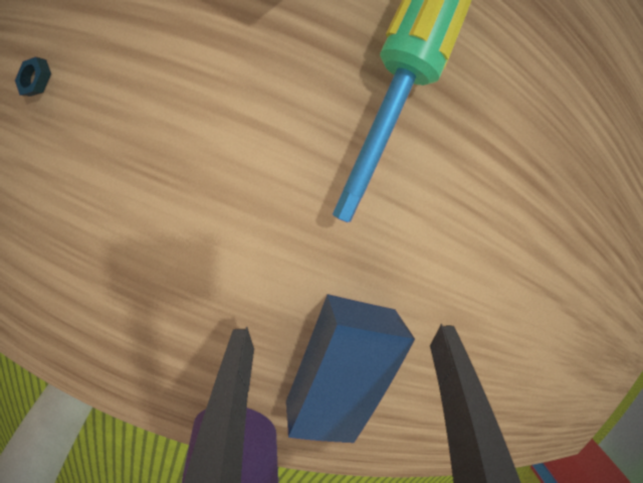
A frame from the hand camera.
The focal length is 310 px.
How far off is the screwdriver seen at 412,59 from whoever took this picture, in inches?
3.5
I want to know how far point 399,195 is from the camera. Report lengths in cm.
12.7
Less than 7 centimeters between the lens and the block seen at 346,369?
Nope
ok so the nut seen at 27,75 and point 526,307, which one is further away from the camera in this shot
point 526,307
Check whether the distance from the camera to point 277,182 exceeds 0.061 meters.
Yep
